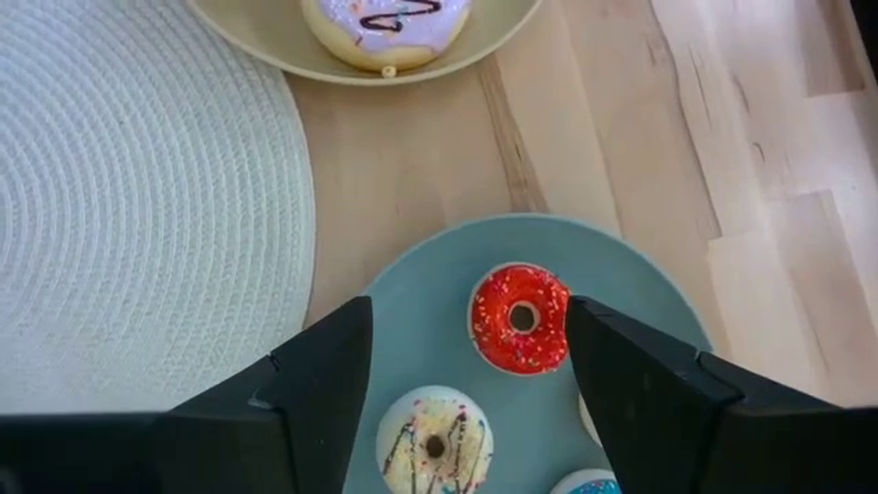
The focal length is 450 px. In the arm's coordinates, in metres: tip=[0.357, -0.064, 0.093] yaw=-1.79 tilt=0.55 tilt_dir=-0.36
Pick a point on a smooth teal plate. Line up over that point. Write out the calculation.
Smooth teal plate: at (427, 309)
Spot straight below the gripper: (442, 325)
Offset right in the image ≈ -0.007 m
Offset up in the image ≈ 0.008 m
Image right, in the arm's axes = (cos(yaw), sin(yaw)) = (cos(-1.79), sin(-1.79)) = (-0.217, -0.976)
Image up, in the arm's axes = (-sin(yaw), cos(yaw)) = (0.976, -0.217)
Move = offset right · image right + offset up · image up = -0.007 · (-0.217, -0.976) + 0.008 · (0.976, -0.217) = (0.009, 0.005) m
Target = tip + move = (0.357, -0.064) + (0.009, 0.005) = (0.366, -0.059) m
Distance to move = √(0.009² + 0.005²) = 0.010 m
Lined up before moving (within 0.02 m)? 0.010 < 0.02, so yes
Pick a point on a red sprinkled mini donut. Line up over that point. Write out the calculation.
Red sprinkled mini donut: at (521, 319)
Spot straight below the gripper: (442, 325)
Offset right in the image ≈ 0.034 m
Offset up in the image ≈ 0.003 m
Image right, in the arm's axes = (cos(yaw), sin(yaw)) = (cos(-1.79), sin(-1.79)) = (-0.217, -0.976)
Image up, in the arm's axes = (-sin(yaw), cos(yaw)) = (0.976, -0.217)
Move = offset right · image right + offset up · image up = 0.034 · (-0.217, -0.976) + 0.003 · (0.976, -0.217) = (-0.004, -0.034) m
Target = tip + move = (0.357, -0.064) + (-0.004, -0.034) = (0.353, -0.098) m
Distance to move = √((-0.004)² + (-0.034)²) = 0.034 m
Lined up before moving (within 0.02 m)? 0.034 ≥ 0.02, so no
